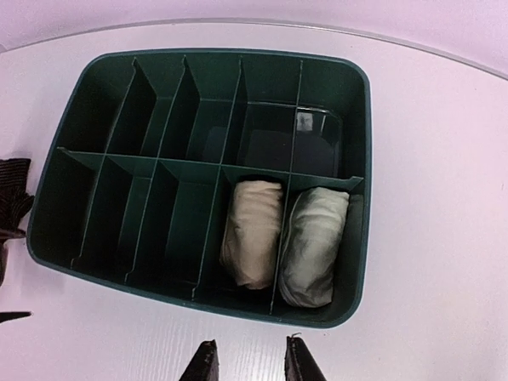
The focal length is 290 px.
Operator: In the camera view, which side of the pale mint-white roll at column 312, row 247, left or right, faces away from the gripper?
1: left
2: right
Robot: 2
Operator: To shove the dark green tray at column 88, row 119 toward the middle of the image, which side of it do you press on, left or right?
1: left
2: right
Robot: 1
